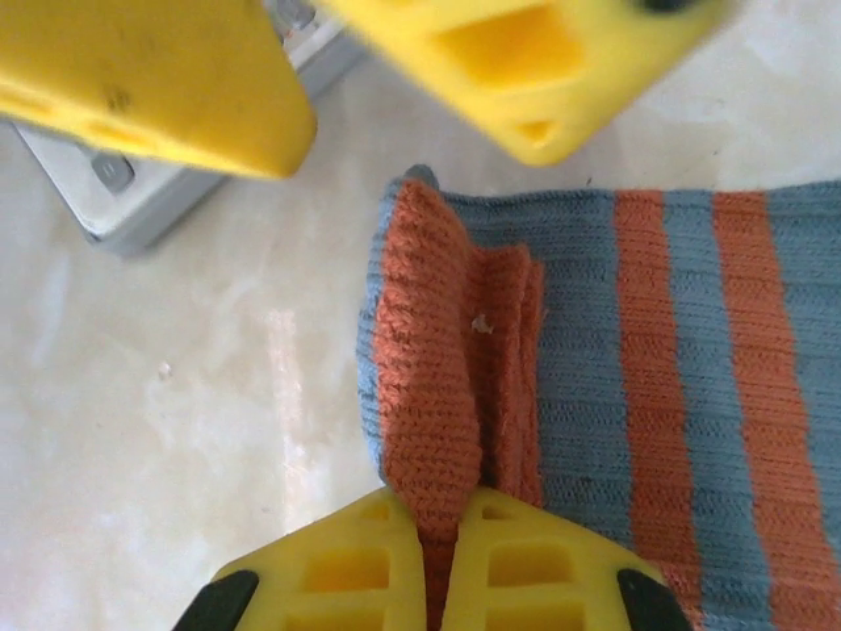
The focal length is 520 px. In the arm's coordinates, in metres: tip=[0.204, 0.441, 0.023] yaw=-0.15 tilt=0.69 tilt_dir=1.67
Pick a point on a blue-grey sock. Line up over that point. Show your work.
Blue-grey sock: at (683, 381)
Going straight down, the gripper lands at: (435, 507)
Gap right in the picture: about 0.050 m
Gap up in the picture: about 0.025 m
Picture right, in the arm's axes = (cos(yaw), sin(yaw)) = (cos(-0.15), sin(-0.15)) = (0.989, -0.149)
Picture up, in the arm's axes = (-sin(yaw), cos(yaw)) = (0.149, 0.989)
Move = gap right * picture right + gap up * picture up = 0.050 * (0.989, -0.149) + 0.025 * (0.149, 0.989) = (0.053, 0.017) m
Target = tip + move = (0.204, 0.441) + (0.053, 0.017) = (0.257, 0.458) m
Distance to move = sqrt(0.053^2 + 0.017^2) = 0.056 m
Lined up before moving (within 0.02 m)? 0.056 >= 0.02, so no
